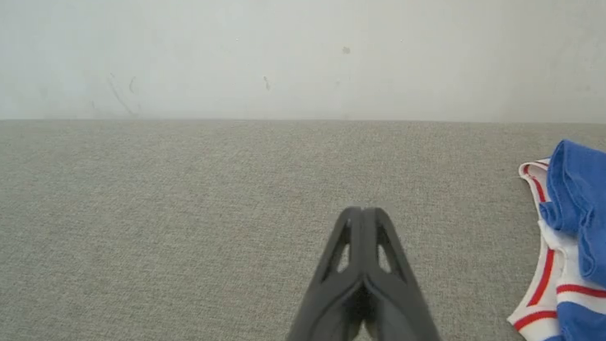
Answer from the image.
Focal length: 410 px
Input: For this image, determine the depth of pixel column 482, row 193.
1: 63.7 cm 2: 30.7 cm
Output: 2
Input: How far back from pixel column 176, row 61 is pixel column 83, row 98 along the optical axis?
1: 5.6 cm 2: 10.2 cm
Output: 2
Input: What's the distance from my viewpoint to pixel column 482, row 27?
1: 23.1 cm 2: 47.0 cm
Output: 2
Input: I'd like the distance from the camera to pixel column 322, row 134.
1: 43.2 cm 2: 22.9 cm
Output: 1
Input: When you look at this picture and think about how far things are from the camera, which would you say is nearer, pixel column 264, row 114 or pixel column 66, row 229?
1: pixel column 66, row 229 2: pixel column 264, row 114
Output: 1
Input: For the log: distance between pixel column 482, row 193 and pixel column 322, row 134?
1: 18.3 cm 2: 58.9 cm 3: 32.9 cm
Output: 1
